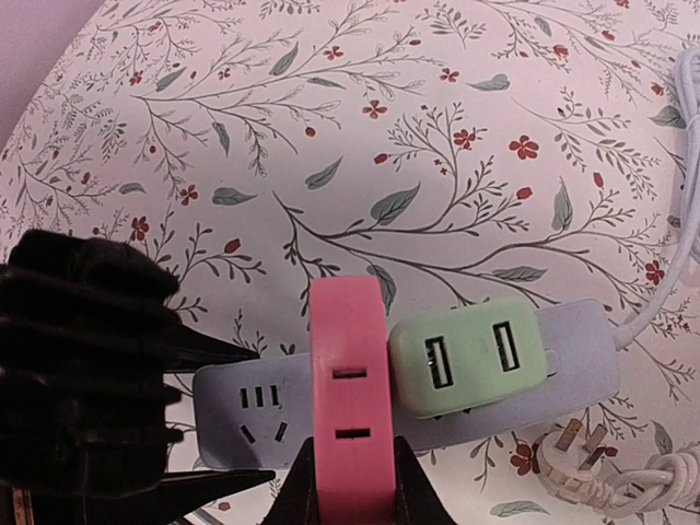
the spot at (633,473) depth	13.8cm
farther from lens, the spot at (628,65) or the spot at (475,462)	the spot at (628,65)
d(the spot at (117,510), the spot at (570,223))	23.0cm
the spot at (605,159) or the spot at (137,140) farther away	the spot at (137,140)
more distant: the spot at (117,510) or the spot at (570,223)	the spot at (570,223)
